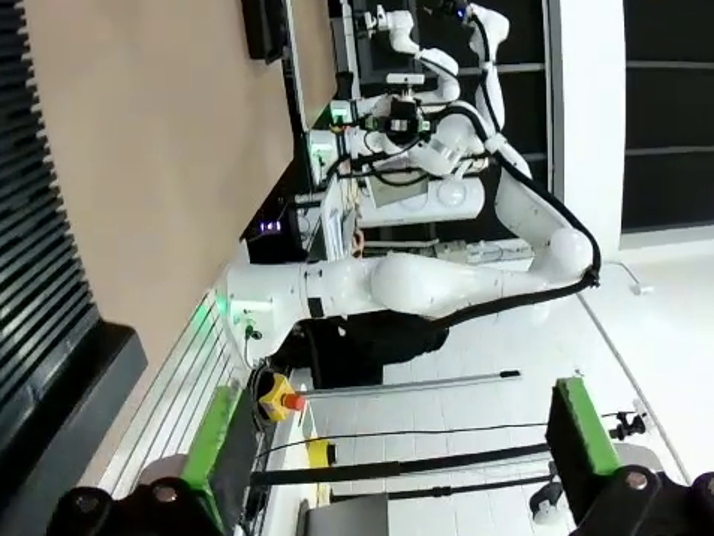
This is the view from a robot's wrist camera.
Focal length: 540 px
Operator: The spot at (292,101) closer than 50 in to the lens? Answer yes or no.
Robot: No.
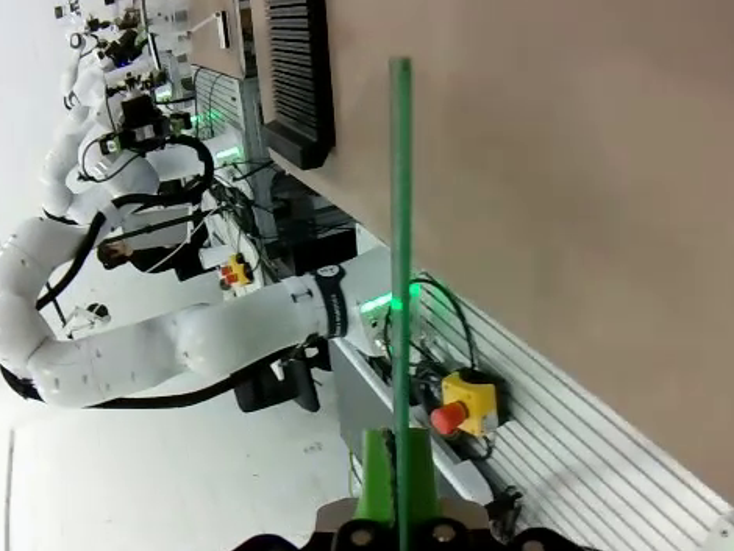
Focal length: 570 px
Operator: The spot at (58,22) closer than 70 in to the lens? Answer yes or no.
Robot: No.
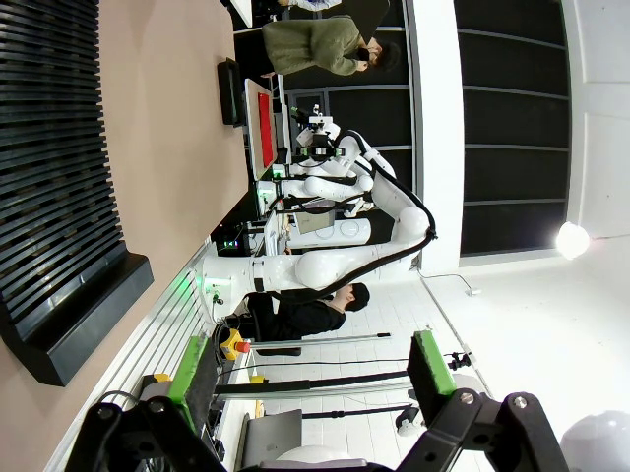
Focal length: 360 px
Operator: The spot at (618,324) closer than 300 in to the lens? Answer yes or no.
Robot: Yes.
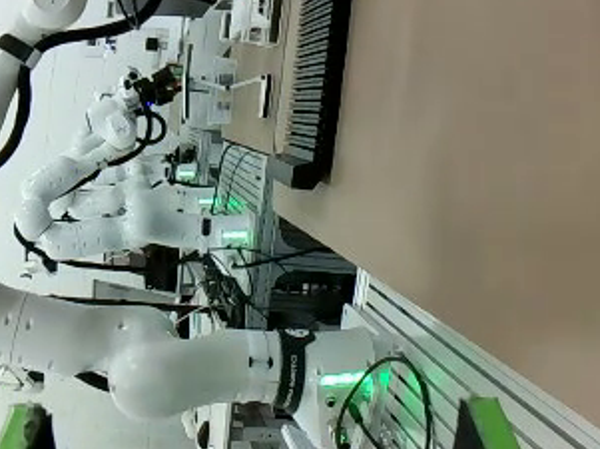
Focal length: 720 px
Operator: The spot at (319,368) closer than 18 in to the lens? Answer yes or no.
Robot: No.
